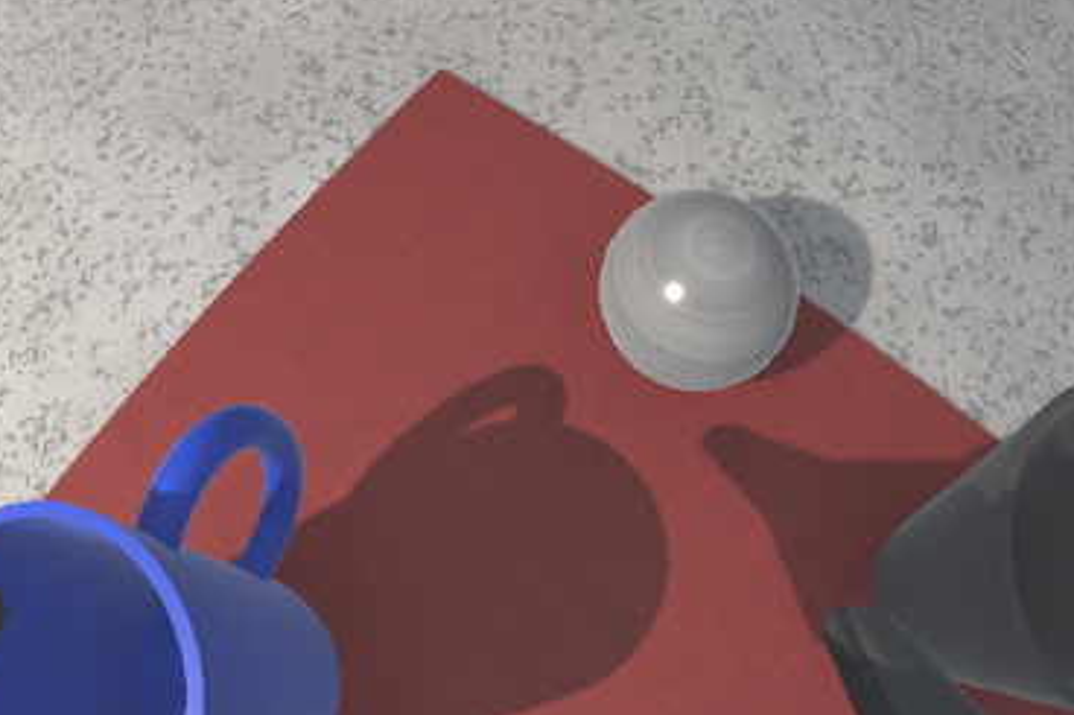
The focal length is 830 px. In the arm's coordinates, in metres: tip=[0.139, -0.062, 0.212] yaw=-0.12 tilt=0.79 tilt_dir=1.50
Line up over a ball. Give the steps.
Ball: pixel (698, 290)
Spot straight below the gripper: (467, 646)
Error right in the picture ≈ 0.059 m
Error up in the picture ≈ 0.085 m
Picture right, in the arm's axes = (cos(yaw), sin(yaw)) = (cos(-0.12), sin(-0.12)) = (0.993, -0.120)
Picture up, in the arm's axes = (-sin(yaw), cos(yaw)) = (0.120, 0.993)
Move = error right × picture right + error up × picture up = 0.059 × (0.993, -0.120) + 0.085 × (0.120, 0.993) = (0.069, 0.077) m
New position = tip + move = (0.139, -0.062) + (0.069, 0.077) = (0.208, 0.015) m
Length of the move = √(0.069² + 0.077²) = 0.103 m
Already lined up (within 0.02 m)? 0.103 ≥ 0.02, so no
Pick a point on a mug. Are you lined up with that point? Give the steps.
Mug: pixel (115, 666)
Spot straight below the gripper: (467, 646)
Error right in the picture ≈ -0.098 m
Error up in the picture ≈ -0.012 m
Picture right, in the arm's axes = (cos(yaw), sin(yaw)) = (cos(-0.12), sin(-0.12)) = (0.993, -0.120)
Picture up, in the arm's axes = (-sin(yaw), cos(yaw)) = (0.120, 0.993)
Move = error right × picture right + error up × picture up = -0.098 × (0.993, -0.120) + (-0.012) × (0.120, 0.993) = (-0.099, 0.000) m
New position = tip + move = (0.139, -0.062) + (-0.099, 0.000) = (0.040, -0.062) m
Length of the move = √((-0.099)² + 0.000²) = 0.099 m
Lined up (within 0.02 m)? 0.099 ≥ 0.02, so no
